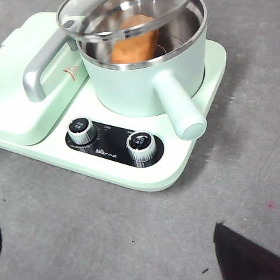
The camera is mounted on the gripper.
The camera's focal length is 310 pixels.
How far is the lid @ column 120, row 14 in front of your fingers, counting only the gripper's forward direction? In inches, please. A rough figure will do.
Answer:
13 inches
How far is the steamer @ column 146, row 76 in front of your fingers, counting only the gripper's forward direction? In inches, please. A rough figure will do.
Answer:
10 inches
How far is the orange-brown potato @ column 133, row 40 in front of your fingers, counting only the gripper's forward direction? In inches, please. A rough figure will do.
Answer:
11 inches
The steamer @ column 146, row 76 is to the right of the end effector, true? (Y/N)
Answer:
Y
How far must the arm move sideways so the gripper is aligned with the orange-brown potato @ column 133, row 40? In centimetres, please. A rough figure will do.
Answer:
right 3 centimetres
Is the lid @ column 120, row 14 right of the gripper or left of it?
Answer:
right
